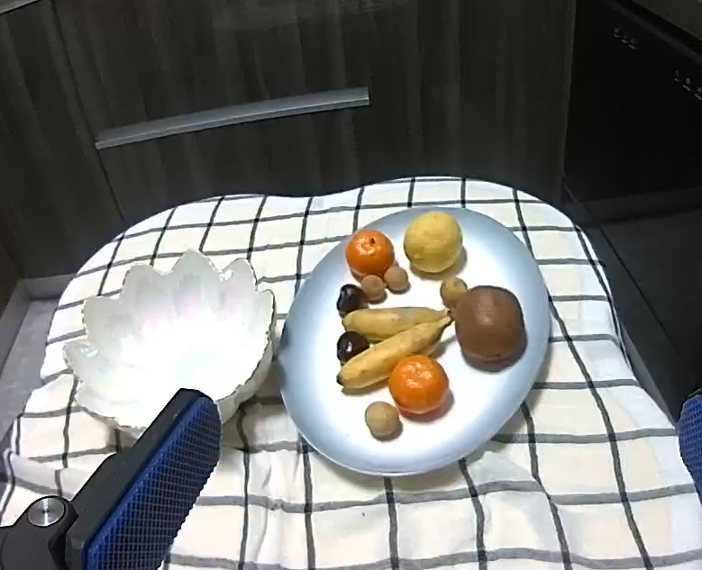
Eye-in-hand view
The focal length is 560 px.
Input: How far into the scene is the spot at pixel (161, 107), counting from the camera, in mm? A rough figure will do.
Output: 1027 millimeters
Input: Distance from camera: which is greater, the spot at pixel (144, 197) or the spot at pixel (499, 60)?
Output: The spot at pixel (144, 197)
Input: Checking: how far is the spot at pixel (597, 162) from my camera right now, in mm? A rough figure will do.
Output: 931 millimeters
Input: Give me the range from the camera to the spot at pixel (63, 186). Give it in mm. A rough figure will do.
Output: 1128 millimeters
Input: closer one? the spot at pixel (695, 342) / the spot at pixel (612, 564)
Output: The spot at pixel (612, 564)
